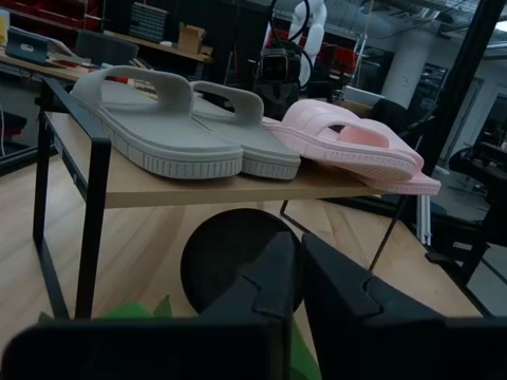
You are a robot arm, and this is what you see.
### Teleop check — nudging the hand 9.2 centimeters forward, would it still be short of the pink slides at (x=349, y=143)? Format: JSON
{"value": true}

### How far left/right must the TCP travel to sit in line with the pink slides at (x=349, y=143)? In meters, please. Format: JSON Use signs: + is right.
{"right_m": 0.065}

